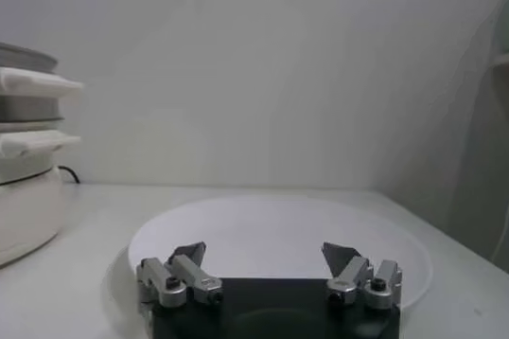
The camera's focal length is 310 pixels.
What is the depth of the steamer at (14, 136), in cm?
31.4
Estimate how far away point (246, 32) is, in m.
0.60
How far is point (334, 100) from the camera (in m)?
0.64
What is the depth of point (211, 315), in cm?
13.4
